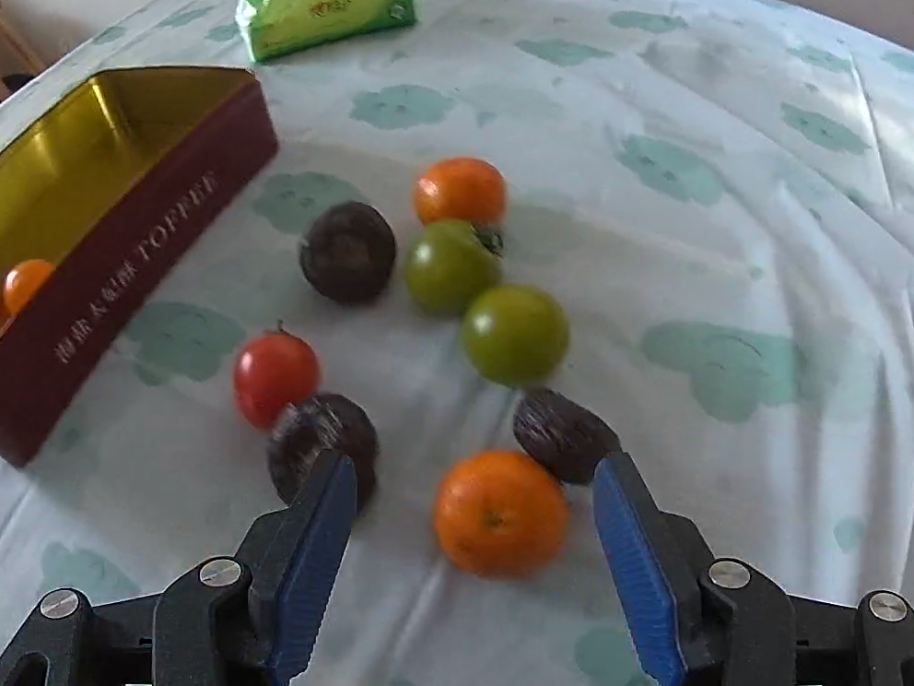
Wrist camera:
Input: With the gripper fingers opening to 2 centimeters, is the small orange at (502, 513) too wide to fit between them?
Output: Yes
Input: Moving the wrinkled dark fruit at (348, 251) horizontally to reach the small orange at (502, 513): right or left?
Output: Right
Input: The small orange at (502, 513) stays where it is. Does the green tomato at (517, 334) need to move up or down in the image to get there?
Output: Down
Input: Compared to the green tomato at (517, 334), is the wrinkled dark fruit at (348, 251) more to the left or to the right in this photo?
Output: Left
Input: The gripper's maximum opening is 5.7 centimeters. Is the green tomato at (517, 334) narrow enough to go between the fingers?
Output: Yes
